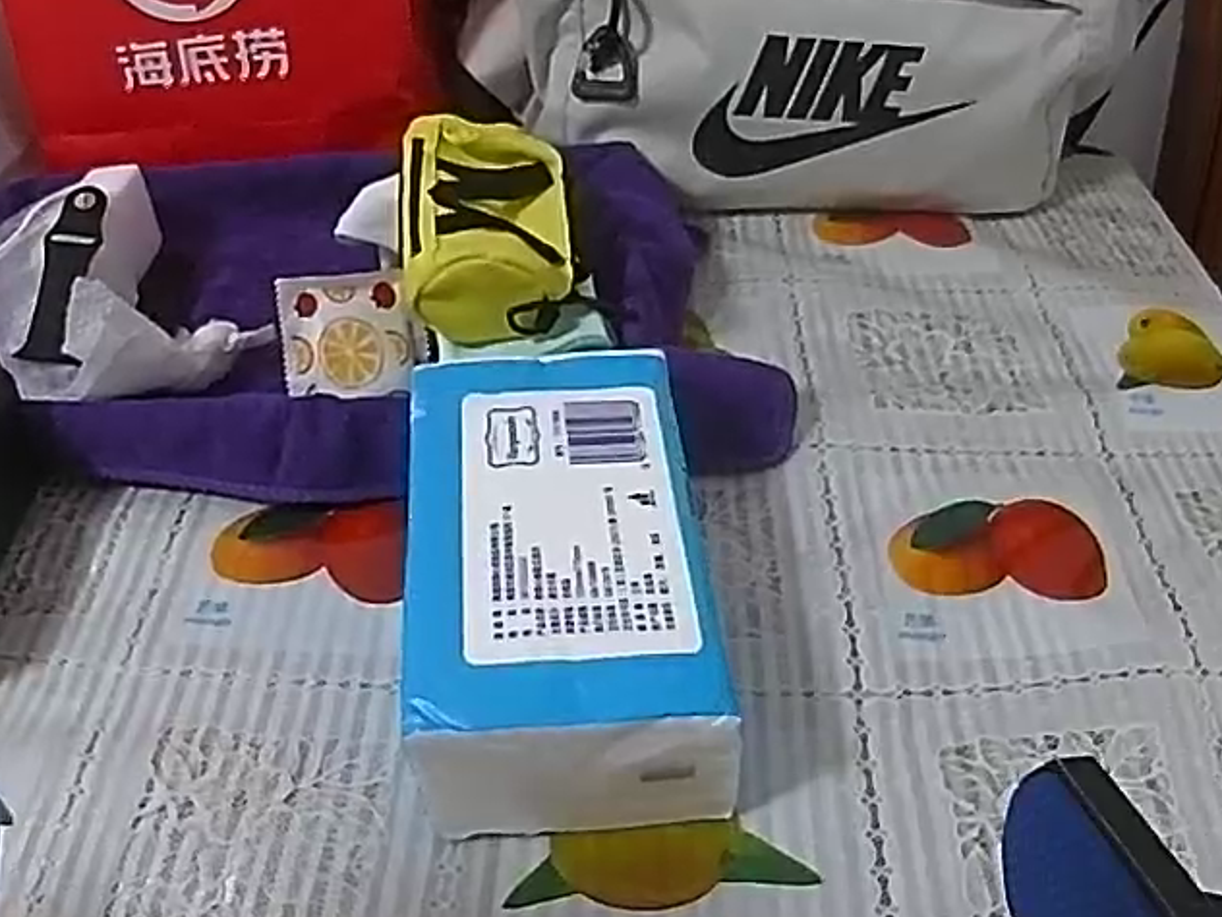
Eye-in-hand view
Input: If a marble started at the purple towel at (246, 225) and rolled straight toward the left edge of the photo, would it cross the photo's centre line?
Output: No.
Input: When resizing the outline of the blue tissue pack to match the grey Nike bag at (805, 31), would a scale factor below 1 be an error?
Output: Yes.
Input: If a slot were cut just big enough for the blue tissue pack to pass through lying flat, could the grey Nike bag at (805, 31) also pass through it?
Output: No.
